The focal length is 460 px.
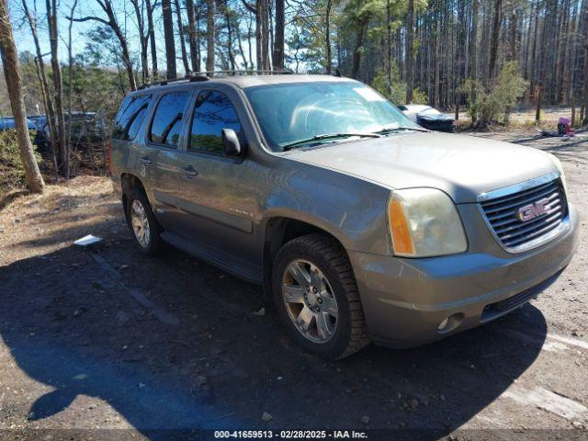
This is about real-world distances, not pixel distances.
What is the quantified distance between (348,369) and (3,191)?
1074 centimetres

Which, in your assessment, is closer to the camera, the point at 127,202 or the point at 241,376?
the point at 241,376

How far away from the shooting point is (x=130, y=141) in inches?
214

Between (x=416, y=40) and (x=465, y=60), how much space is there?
2207 centimetres

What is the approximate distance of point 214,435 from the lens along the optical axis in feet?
8.50

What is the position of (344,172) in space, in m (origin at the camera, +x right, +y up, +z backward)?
(0.31, 0.30, -2.88)

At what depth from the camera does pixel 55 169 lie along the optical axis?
1301cm

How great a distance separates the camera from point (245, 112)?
146 inches

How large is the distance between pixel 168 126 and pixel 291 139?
1758 mm

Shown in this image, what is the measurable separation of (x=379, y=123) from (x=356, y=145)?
0.72 meters

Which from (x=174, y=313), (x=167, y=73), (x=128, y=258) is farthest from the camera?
(x=167, y=73)

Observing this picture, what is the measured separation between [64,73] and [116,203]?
2362cm

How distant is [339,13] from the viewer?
27.7 m

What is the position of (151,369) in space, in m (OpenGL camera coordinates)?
(-1.01, -1.06, -3.28)

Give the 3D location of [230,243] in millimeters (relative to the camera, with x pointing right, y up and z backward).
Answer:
(-544, -200, -3957)

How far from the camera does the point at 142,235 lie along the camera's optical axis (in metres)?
5.64

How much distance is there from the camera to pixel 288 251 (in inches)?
125

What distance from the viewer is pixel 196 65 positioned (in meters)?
23.1

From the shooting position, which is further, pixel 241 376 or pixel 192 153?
pixel 192 153

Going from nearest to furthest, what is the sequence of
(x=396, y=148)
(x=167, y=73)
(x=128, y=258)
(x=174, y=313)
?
(x=396, y=148) < (x=174, y=313) < (x=128, y=258) < (x=167, y=73)

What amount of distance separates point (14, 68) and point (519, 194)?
10.7 meters

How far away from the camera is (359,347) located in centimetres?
296

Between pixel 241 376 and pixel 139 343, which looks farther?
pixel 139 343
